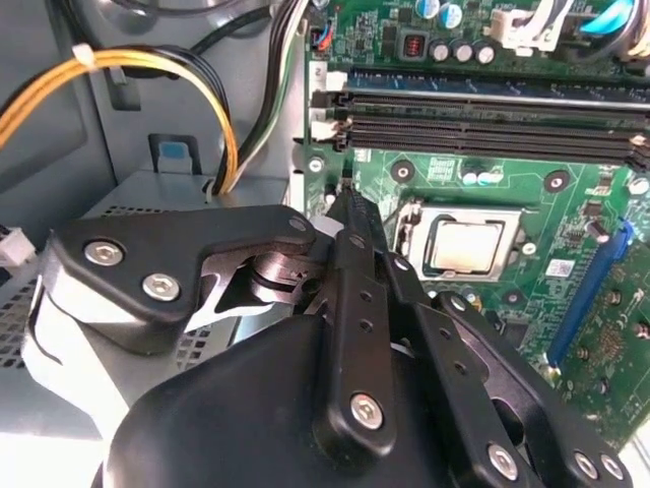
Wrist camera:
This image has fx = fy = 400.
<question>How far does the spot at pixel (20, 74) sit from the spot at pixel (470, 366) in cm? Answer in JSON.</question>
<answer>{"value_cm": 19.0}</answer>
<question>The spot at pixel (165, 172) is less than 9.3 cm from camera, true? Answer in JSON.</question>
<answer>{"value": false}</answer>
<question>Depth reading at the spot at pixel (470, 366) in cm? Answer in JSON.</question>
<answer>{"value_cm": 8.9}</answer>
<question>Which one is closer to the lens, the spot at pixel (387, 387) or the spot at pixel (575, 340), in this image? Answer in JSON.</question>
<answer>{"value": "spot at pixel (387, 387)"}</answer>
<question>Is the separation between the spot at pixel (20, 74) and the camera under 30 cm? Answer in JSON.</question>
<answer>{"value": true}</answer>
